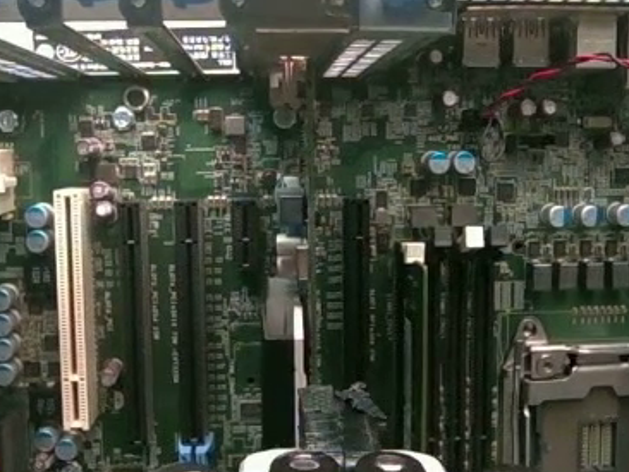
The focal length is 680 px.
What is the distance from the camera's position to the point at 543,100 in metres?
0.243

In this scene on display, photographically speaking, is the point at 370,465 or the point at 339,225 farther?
the point at 339,225

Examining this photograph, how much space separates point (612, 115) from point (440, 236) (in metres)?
0.086

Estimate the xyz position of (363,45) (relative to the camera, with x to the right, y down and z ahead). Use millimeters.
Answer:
(12, -46, 162)

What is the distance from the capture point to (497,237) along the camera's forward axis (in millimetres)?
241

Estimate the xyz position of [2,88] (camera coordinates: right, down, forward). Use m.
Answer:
(-0.113, -0.053, 0.239)

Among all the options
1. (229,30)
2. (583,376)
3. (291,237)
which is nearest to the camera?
(229,30)

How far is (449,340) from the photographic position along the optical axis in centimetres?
25.9

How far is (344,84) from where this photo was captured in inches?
9.76

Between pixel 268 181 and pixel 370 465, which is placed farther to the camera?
pixel 268 181

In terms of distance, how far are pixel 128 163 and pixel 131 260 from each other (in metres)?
0.035

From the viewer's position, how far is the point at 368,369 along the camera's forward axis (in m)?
0.259

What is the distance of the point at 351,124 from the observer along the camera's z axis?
0.250 meters

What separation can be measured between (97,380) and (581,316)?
18.6 cm

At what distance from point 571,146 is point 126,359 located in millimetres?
186

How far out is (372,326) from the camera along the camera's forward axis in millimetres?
258

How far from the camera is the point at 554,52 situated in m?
0.240

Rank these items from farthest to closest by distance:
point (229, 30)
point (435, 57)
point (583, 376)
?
point (583, 376), point (435, 57), point (229, 30)

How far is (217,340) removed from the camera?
257 millimetres

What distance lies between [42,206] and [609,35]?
0.205 m

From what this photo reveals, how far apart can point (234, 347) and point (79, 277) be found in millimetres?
62

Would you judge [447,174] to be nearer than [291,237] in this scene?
No

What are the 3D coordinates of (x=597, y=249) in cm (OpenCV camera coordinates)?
(10.9, 0.5, 26.2)
